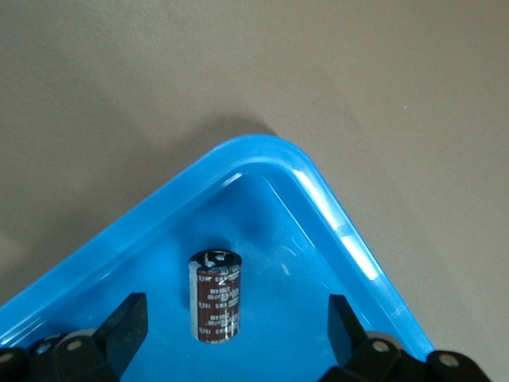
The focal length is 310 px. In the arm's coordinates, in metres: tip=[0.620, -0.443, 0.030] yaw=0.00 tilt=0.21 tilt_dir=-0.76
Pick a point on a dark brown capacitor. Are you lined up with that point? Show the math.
Dark brown capacitor: at (215, 296)
Going straight down, the gripper lands at: (236, 302)
Offset right in the picture ~ -0.011 m
Offset up in the picture ~ 0.007 m
Picture right, in the arm's axes = (cos(yaw), sin(yaw)) = (cos(0.00), sin(0.00)) = (1.000, 0.000)
Picture up, in the arm's axes = (-sin(yaw), cos(yaw)) = (0.000, 1.000)
Move = offset right * picture right + offset up * picture up = -0.011 * (1.000, 0.000) + 0.007 * (0.000, 1.000) = (-0.011, 0.007) m
Goal = tip + move = (0.620, -0.443) + (-0.011, 0.007) = (0.609, -0.436) m
Distance to move = sqrt((-0.011)**2 + 0.007**2) = 0.013 m
Lined up (within 0.02 m)? 0.013 < 0.02, so yes
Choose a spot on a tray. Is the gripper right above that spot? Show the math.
Tray: at (318, 200)
Going straight down, the gripper lands at: (236, 302)
Offset right in the picture ~ 0.045 m
Offset up in the picture ~ 0.058 m
Picture right, in the arm's axes = (cos(yaw), sin(yaw)) = (cos(0.00), sin(0.00)) = (1.000, 0.000)
Picture up, in the arm's axes = (-sin(yaw), cos(yaw)) = (0.000, 1.000)
Move = offset right * picture right + offset up * picture up = 0.045 * (1.000, 0.000) + 0.058 * (0.000, 1.000) = (0.045, 0.058) m
Goal = tip + move = (0.620, -0.443) + (0.045, 0.058) = (0.665, -0.385) m
Distance to move = sqrt(0.045**2 + 0.058**2) = 0.073 m
Lined up (within 0.02 m)? 0.073 >= 0.02, so no
